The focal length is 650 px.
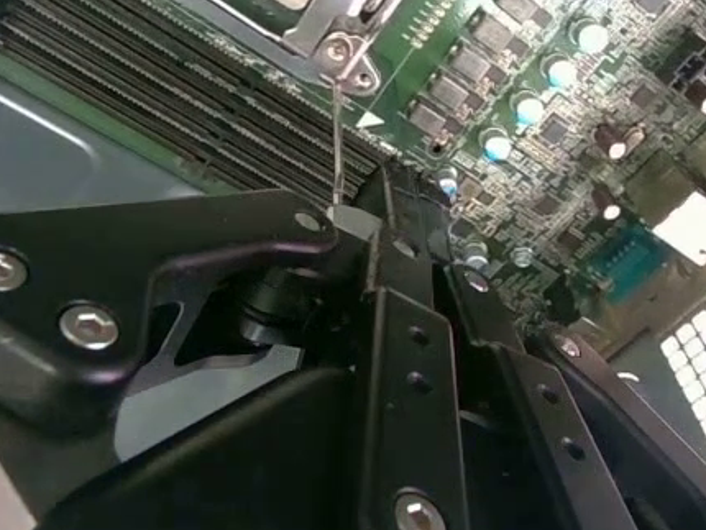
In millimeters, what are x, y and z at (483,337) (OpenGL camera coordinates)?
(21, -12, -107)

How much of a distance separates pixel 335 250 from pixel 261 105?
0.100m

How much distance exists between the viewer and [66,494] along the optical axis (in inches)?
2.52

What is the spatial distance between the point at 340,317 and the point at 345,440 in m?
0.034

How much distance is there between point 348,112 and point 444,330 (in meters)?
0.121

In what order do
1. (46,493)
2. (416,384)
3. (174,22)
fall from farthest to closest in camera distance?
(174,22) → (416,384) → (46,493)

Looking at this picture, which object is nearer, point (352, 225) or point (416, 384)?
point (416, 384)

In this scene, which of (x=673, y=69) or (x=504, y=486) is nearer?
(x=504, y=486)

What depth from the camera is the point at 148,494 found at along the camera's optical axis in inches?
2.39

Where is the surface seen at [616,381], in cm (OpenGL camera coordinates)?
(4.5, -2.0, -11.2)

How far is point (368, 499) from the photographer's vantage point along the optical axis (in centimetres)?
6.3

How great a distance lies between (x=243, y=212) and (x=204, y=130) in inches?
4.41

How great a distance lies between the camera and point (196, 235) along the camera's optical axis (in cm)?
9.3

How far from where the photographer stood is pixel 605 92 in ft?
0.639

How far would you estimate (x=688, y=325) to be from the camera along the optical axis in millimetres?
196

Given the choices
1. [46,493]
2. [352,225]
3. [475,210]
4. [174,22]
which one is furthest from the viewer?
[475,210]

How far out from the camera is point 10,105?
19.7cm

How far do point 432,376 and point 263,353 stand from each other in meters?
0.036

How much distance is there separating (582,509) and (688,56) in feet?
0.510

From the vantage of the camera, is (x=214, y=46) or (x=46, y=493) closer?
(x=46, y=493)

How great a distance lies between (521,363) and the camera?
0.322 feet

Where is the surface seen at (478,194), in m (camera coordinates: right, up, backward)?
(0.042, 0.023, -0.215)

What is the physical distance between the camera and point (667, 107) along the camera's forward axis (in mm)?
196
